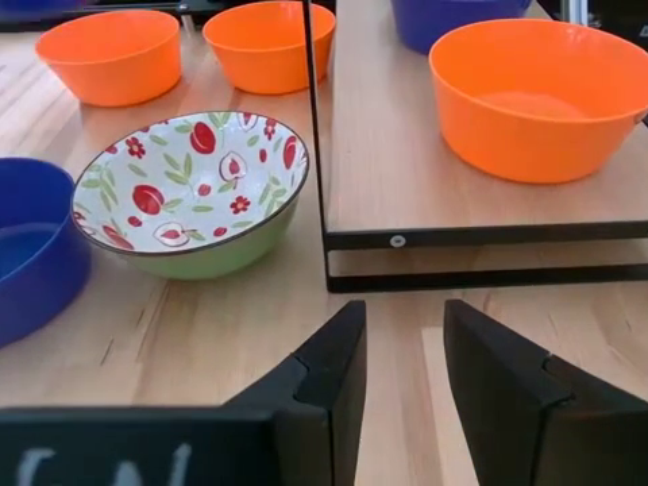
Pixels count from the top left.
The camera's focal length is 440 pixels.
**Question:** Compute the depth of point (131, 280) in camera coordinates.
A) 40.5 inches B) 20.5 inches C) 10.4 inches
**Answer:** C)

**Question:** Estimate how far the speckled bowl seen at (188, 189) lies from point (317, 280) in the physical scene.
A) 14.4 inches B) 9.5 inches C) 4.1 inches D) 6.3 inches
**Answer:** C)

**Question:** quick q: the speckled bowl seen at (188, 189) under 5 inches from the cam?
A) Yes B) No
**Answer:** B)

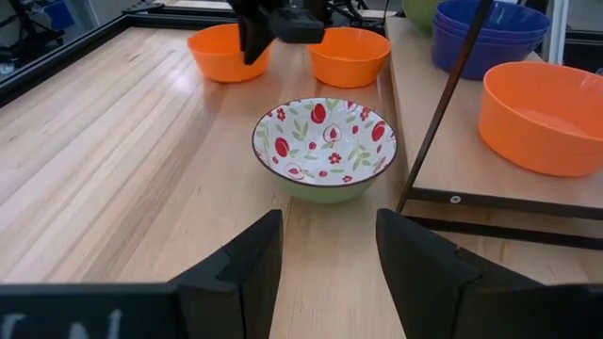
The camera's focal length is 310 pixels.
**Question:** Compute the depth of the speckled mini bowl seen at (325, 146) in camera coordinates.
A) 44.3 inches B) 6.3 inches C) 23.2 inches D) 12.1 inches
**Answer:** D)

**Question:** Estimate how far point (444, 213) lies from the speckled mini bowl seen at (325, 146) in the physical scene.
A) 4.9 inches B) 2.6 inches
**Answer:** A)

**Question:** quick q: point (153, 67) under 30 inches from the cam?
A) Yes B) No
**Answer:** A)

